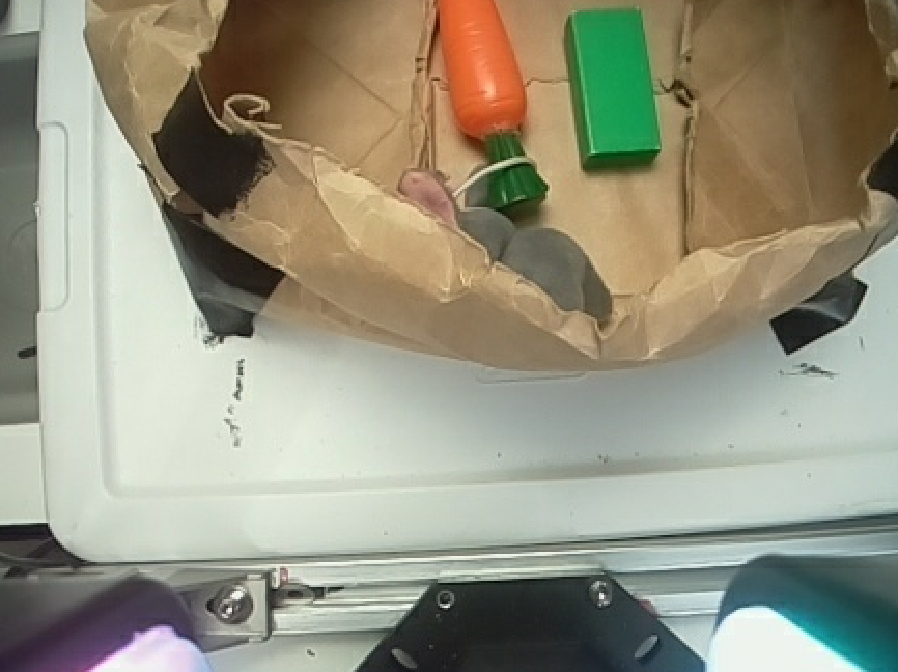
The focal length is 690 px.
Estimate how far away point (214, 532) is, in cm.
28.1
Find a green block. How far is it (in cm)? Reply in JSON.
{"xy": [604, 38], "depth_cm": 27.1}
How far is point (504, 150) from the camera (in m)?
0.265
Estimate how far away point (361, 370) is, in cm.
28.4
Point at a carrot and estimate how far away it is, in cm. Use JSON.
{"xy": [490, 98], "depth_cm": 26.2}
